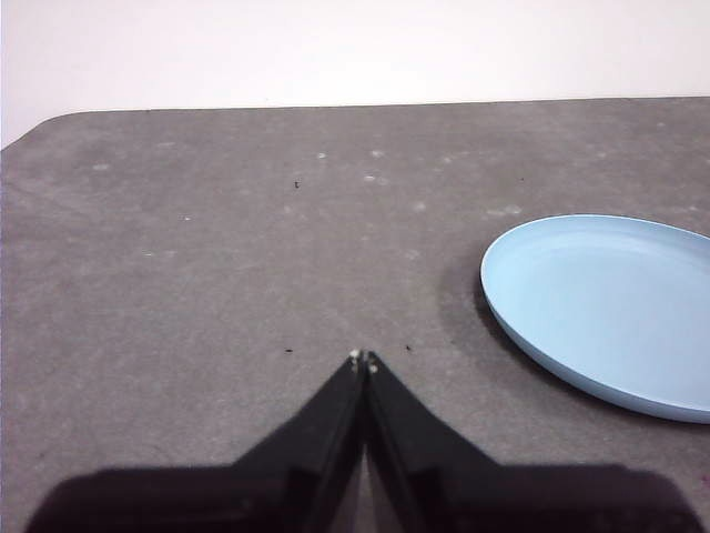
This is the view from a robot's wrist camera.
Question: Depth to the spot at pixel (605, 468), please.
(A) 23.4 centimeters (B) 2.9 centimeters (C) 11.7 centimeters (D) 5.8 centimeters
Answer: (D)

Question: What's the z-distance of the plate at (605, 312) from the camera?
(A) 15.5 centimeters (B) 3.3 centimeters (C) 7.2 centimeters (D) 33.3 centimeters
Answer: (D)

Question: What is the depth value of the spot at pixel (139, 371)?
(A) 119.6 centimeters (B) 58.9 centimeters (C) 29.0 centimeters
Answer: (C)

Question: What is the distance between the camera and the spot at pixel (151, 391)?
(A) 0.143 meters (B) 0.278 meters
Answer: (B)

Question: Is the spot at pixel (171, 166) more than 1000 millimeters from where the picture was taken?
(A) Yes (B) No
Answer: (B)

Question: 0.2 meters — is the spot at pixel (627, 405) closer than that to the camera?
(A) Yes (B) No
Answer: (B)

